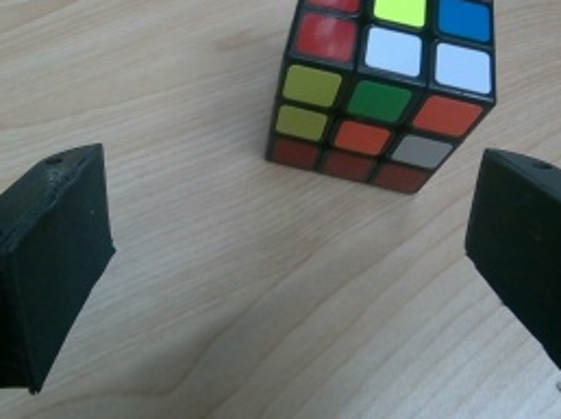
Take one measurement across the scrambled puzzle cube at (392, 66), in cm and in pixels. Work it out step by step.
Real size ≈ 5.4 cm
Opposite edges: (289, 43), (494, 89)
Size in pixels = √((494 − 289)² + (89 − 43)²) = 210 px
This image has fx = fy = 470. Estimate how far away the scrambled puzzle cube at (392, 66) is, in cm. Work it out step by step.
Distance = focal length × real size / size in pixels = 470 × 5.4 / 210 = 12.1 cm
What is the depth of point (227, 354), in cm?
13.9
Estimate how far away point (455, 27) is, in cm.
13.1
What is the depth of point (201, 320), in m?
0.143
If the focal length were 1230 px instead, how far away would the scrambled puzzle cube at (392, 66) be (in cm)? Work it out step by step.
Distance = focal length × real size / size in pixels = 1230 × 5.4 / 210 = 31.6 cm
